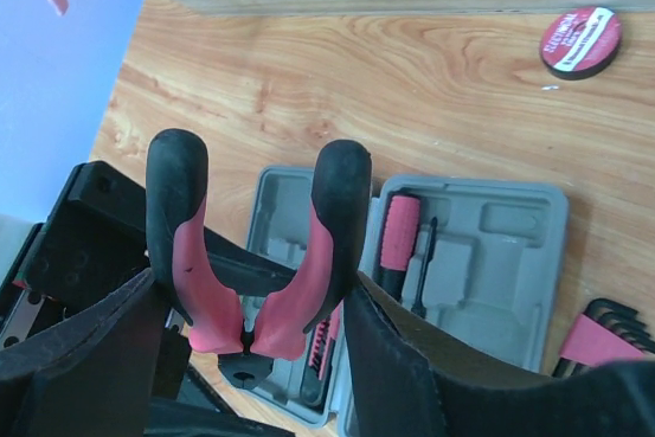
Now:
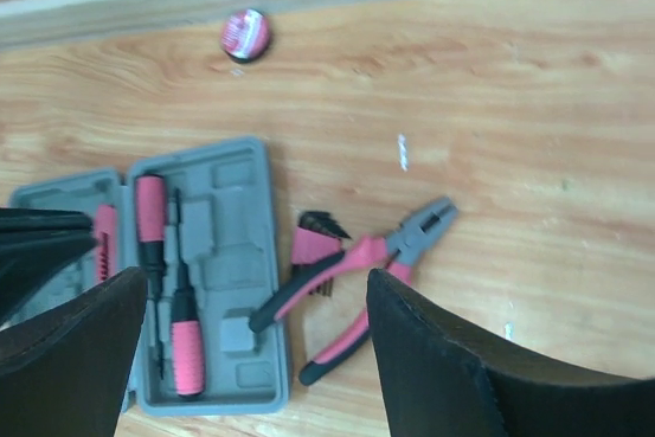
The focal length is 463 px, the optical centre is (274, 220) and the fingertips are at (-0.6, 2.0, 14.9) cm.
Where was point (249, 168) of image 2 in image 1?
[535, 220]
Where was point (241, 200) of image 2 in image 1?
[512, 256]
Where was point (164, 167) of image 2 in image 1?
[426, 189]
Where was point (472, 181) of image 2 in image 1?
out of view
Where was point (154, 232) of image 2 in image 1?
[397, 261]
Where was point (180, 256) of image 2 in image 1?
[419, 296]
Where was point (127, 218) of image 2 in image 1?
[370, 235]
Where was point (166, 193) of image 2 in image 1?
[420, 219]
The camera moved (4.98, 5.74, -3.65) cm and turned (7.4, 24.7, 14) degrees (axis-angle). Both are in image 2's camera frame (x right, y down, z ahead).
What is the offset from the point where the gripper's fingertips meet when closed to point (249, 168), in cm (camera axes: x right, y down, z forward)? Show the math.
Same point in image 1: (535, 220)
Lens distortion: small
Corrected for the turn = (535, 220) rotated by (-7.4, -24.7, -14) degrees = (314, 244)
Parallax in y = 244 - 168 = 76 px
Pixels from centre = 244 - 220 = 24 px
Depth = (focal length * move down - pixels from centre * move ahead) / parallax = (463 * 5.74 - 24 * (-3.65)) / 76 = (2657.62 - (-87.6)) / 76 = 2745.22 / 76 = 36.1 cm
Right of the camera = (x - centre x) * depth / focal length = (249 - 274) * 36.1 / 463 = -1.9 cm
Down from the camera = (y - centre y) * depth / focal length = (168 - 220) * 36.1 / 463 = -4.1 cm
Offset = (right, down, depth) - fingertips = (-1.9, -4.1, 36.1) - (-0.6, 2.0, 14.9) = (-1.3, -6.1, 21.2) cm
Would the fingertips close on that exact spot? no
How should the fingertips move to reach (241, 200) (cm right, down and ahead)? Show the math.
Same point in image 1: (512, 256)
Lens distortion: small
Corrected for the turn = (512, 256) rotated by (-7.4, -24.7, -14) degrees = (305, 280)
Parallax in y = 280 - 200 = 80 px
Pixels from centre = 280 - 220 = 60 px
Depth = (focal length * move down - pixels from centre * move ahead) / parallax = (463 * 5.74 - 60 * (-3.65)) / 80 = (2657.62 - (-219)) / 80 = 2876.62 / 80 = 36.0 cm
Right of the camera = (x - centre x) * depth / focal length = (241 - 274) * 36.0 / 463 = -2.6 cm
Down from the camera = (y - centre y) * depth / focal length = (200 - 220) * 36.0 / 463 = -1.6 cm
Offset = (right, down, depth) - fingertips = (-2.6, -1.6, 36.0) - (-0.6, 2.0, 14.9) = (-2.0, -3.6, 21.1) cm
Would the fingertips close on that exact spot? no
